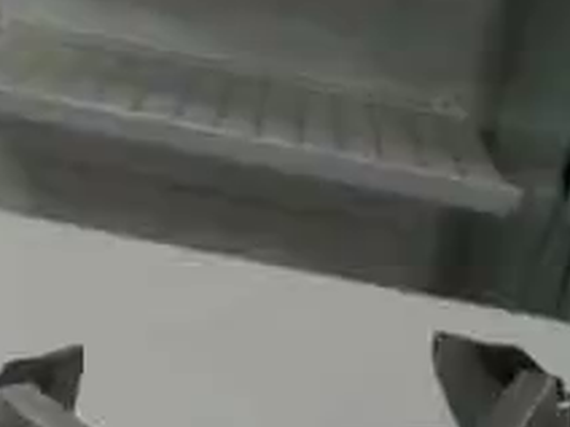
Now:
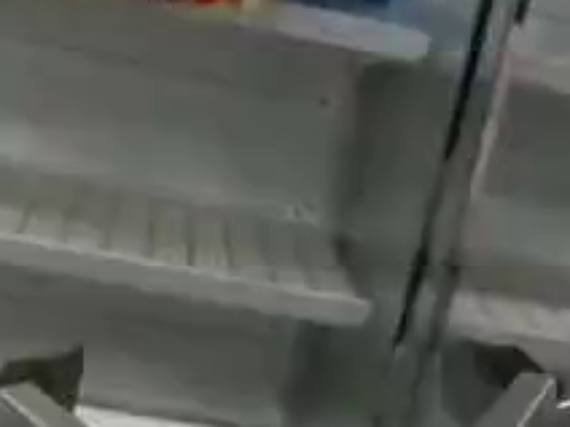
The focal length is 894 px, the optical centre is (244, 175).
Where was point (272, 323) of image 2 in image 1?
[419, 209]
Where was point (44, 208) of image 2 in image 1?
[198, 96]
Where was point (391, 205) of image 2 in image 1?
[544, 93]
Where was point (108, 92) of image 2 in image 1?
out of view
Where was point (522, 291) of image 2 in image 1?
out of view
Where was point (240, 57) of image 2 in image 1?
out of view
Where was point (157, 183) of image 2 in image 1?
[304, 74]
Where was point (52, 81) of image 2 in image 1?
out of view
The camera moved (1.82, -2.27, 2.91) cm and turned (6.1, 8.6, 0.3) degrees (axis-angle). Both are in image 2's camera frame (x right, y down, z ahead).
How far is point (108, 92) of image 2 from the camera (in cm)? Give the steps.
In image 1: out of view, so can't triangulate
Depth by eye ≈ 147.2 cm
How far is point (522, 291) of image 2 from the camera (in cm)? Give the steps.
In image 1: out of view, so can't triangulate
Depth by eye ≈ 140.3 cm
